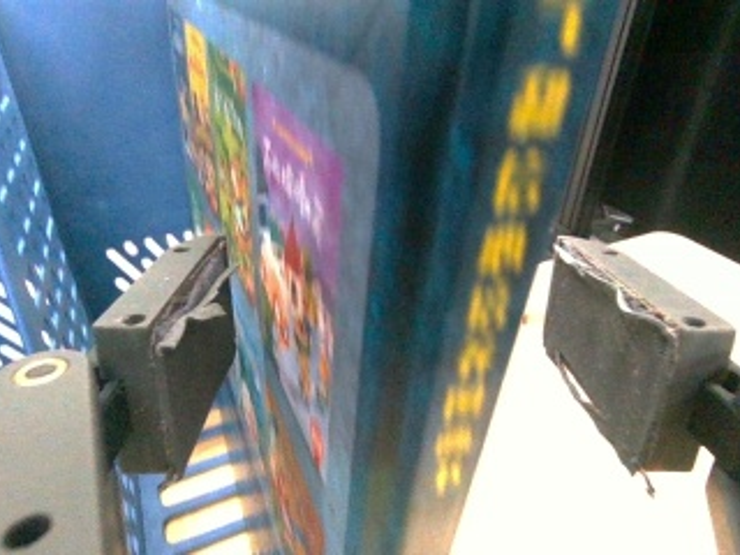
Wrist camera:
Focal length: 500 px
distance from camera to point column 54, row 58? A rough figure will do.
Somewhere near 22cm.
